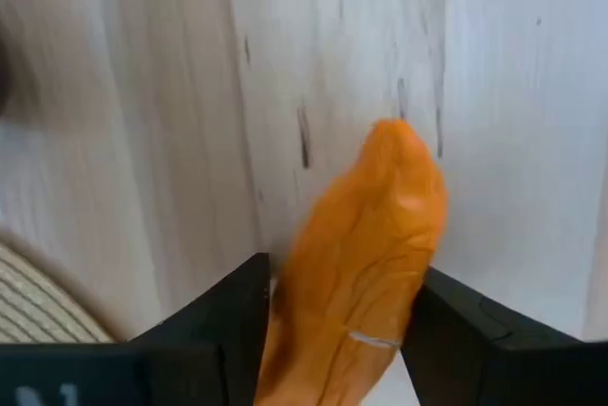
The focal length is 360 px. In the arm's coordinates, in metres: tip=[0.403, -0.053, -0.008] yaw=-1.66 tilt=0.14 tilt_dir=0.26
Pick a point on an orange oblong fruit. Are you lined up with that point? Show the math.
Orange oblong fruit: pixel (368, 240)
Going straight down, the gripper lands at: (329, 266)
Offset right in the image ~ 0.007 m
Offset up in the image ~ 0.016 m
Image right, in the arm's axes = (cos(yaw), sin(yaw)) = (cos(-1.66), sin(-1.66)) = (-0.089, -0.996)
Image up, in the arm's axes = (-sin(yaw), cos(yaw)) = (0.996, -0.089)
Move = offset right * image right + offset up * image up = 0.007 * (-0.089, -0.996) + 0.016 * (0.996, -0.089) = (0.015, -0.008) m
New position = tip + move = (0.403, -0.053) + (0.015, -0.008) = (0.418, -0.061) m
Length of the move = sqrt(0.015**2 + (-0.008)**2) = 0.017 m
Lined up (within 0.02 m)? 0.017 < 0.02, so yes
